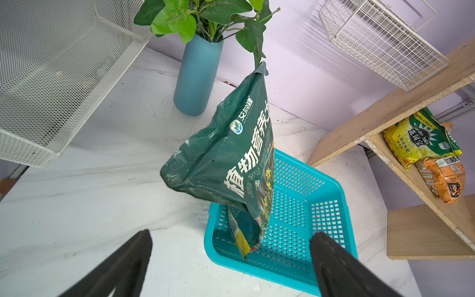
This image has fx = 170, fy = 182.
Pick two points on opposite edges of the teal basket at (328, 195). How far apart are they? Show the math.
True size ~ 25.1 cm
Opposite edges: (268, 280), (306, 164)
Apparent size = sqrt((306 - 268)**2 + (280 - 164)**2) = 122 px
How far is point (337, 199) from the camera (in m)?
0.443
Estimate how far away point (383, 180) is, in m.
0.766
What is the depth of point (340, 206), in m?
0.429
